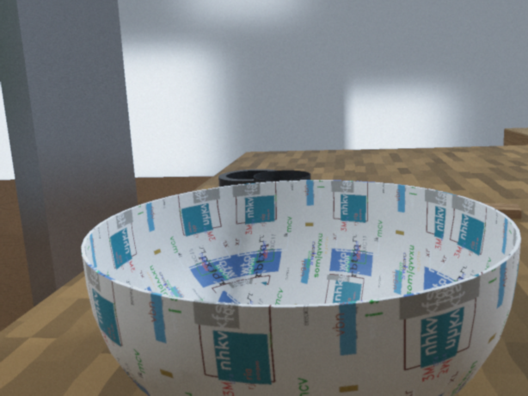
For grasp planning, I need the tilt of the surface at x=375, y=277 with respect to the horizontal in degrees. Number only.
54
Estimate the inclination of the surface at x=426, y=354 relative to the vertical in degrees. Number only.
5
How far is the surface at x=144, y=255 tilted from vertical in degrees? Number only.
13
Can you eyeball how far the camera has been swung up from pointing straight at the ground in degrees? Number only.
77
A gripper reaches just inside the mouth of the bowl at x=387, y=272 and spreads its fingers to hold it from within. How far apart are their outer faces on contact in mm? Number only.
224
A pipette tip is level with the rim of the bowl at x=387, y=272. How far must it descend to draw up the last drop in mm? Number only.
101
